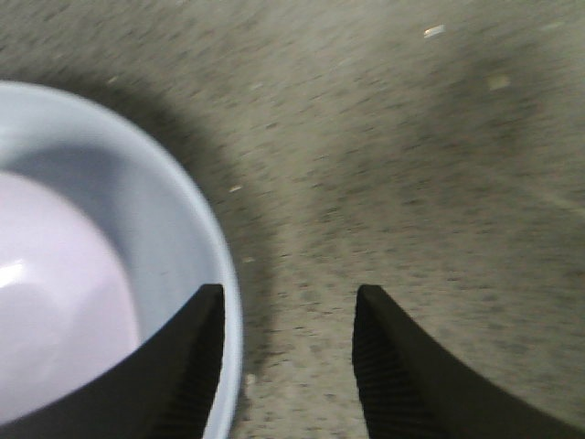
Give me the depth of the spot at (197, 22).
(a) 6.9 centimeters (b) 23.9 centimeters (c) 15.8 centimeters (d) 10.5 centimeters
(b)

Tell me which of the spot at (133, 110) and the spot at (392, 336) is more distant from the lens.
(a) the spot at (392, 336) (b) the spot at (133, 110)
(b)

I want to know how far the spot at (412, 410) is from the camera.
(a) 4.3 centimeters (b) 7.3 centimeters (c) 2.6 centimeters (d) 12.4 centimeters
(b)

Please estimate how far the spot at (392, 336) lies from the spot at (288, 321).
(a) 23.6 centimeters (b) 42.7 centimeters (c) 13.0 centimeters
(c)

